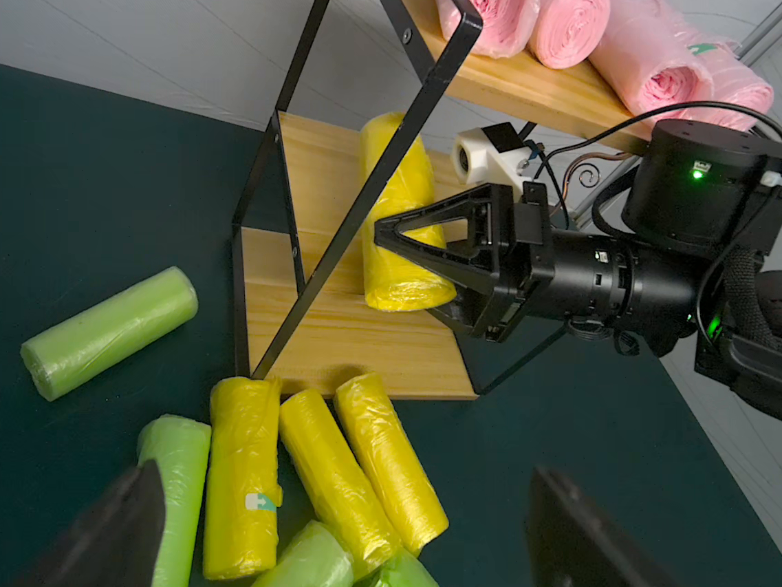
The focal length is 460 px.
Q: How much reach is still needed along the approach axis to get level with the light green roll near (86,344)? Reply in plain English.
A: The light green roll near (86,344) lies ahead of the gripper tips, along the gripper axis, by 232 mm.
Q: How far must the arm move sideways so the gripper is aligned with the outermost yellow roll near (370,418)? Reply in plain English.
A: Seen from the wrist camera, the outermost yellow roll near (370,418) is offset from the fingertips by 20 mm to the right.
Q: Horizontal alignment with the light green roll near (86,344) requires moving which way, left or right? Reply in plain English.
A: To center on the light green roll near (86,344), the arm must translate left.
Q: How far forward of the tool tip is the outermost yellow roll near (370,418), along the tool axis? Reply in plain English.
A: For the fingertips to be even with the outermost yellow roll near (370,418), the arm must advance 244 mm.
